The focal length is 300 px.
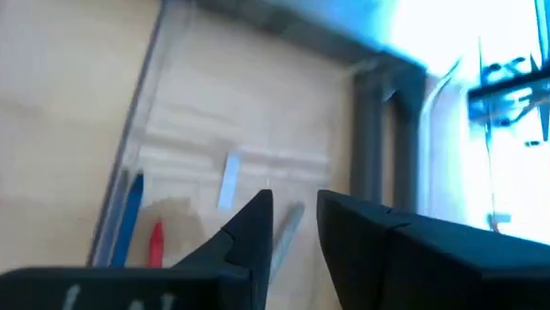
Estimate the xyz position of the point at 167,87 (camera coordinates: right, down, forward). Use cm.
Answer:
(-7.3, -4.6, 20.7)

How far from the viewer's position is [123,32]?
0.198m

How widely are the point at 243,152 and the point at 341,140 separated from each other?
0.095m

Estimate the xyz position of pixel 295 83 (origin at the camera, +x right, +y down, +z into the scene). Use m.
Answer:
(0.017, -0.060, 0.256)

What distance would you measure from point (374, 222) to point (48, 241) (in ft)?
0.581

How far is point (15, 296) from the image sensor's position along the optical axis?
0.115ft

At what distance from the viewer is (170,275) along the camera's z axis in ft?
0.114

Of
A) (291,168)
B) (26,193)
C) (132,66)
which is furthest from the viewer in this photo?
(291,168)

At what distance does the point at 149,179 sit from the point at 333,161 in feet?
0.488

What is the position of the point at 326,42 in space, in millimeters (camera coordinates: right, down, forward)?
(45, -98, 266)

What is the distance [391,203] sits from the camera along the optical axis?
0.283 m

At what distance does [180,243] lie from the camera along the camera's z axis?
19.7cm

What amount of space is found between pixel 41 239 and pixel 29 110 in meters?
0.071

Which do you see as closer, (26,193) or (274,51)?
(26,193)

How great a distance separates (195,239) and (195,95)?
9.8 cm

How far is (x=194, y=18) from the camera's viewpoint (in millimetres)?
221

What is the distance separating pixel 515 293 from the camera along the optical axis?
0.036 metres

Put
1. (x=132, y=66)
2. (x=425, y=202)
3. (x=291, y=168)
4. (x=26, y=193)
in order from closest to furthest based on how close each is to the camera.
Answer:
(x=26, y=193)
(x=132, y=66)
(x=291, y=168)
(x=425, y=202)

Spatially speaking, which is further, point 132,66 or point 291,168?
point 291,168

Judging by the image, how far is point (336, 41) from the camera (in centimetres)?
26.7

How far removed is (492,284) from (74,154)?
0.657ft

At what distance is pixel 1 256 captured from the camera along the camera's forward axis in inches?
6.14

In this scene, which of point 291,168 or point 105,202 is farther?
point 291,168
